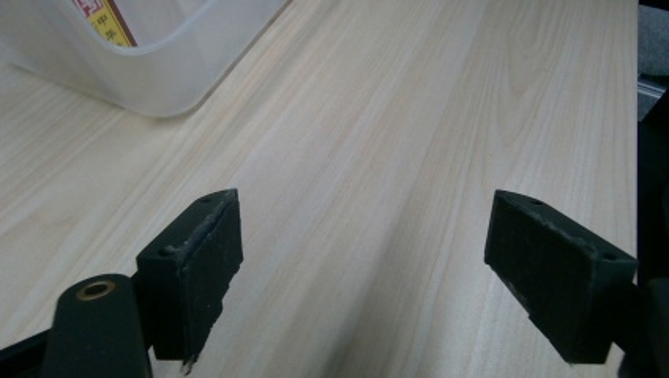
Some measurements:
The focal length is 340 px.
3D dist the spot at pixel (553, 337) to the spot at pixel (423, 21) = 22.6 cm
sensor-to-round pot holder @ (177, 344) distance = no round pot holder in this image
the spot at pixel (335, 336) / the translucent plastic bin @ (150, 74) distance = 13.4 cm
distance camera to the spot at pixel (27, 100) = 18.7 cm
